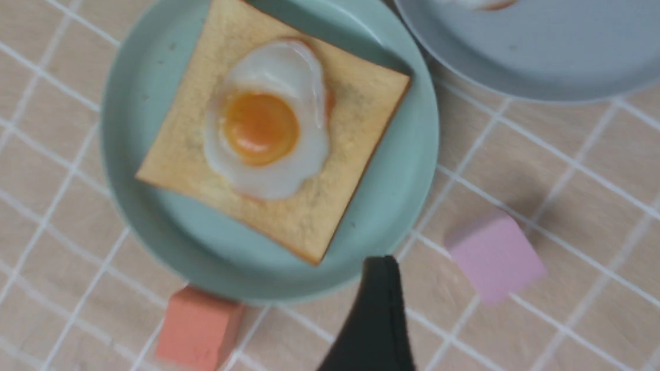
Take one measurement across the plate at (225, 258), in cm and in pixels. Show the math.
Real size ~ 18.5 cm
Edge pixels: (133, 228), (405, 29)
Size in the image = sqrt((405 - 133)**2 + (228 - 29)**2) = 337 px
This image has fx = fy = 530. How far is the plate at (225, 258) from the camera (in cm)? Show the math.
Distance = focal length * real size / size in the image = 530 * 18.5 / 337 = 29.1 cm
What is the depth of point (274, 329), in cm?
31.5
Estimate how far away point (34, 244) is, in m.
0.330
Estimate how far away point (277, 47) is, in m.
0.283
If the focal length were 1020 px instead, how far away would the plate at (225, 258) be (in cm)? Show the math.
Distance = focal length * real size / size in the image = 1020 * 18.5 / 337 = 56.0 cm
